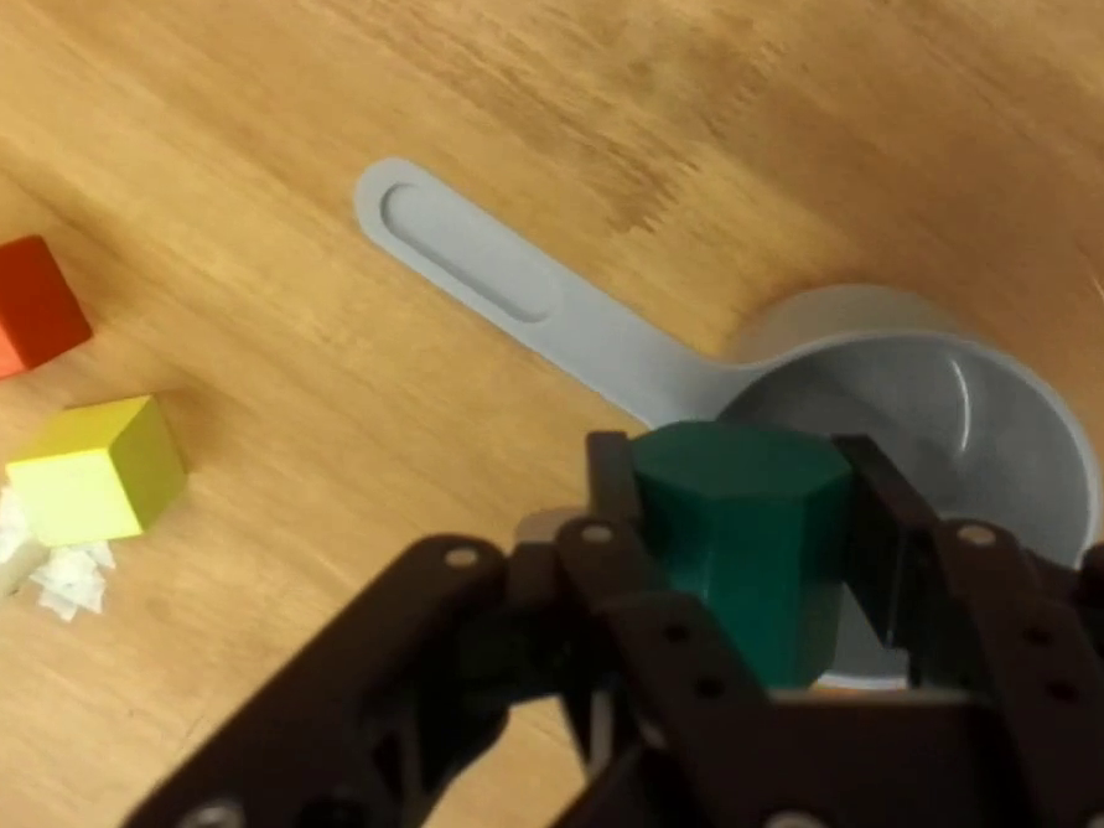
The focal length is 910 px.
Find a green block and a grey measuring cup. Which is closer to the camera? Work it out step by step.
Green block: pixel (744, 485), depth ≈ 14.6 cm
Grey measuring cup: pixel (854, 365), depth ≈ 23.6 cm
Depths: 14.6 < 23.6
Closer to the camera: green block
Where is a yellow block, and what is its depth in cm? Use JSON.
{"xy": [99, 472], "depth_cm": 25.3}
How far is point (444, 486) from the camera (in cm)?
27.2
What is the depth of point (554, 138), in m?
0.228
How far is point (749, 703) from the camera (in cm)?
8.6
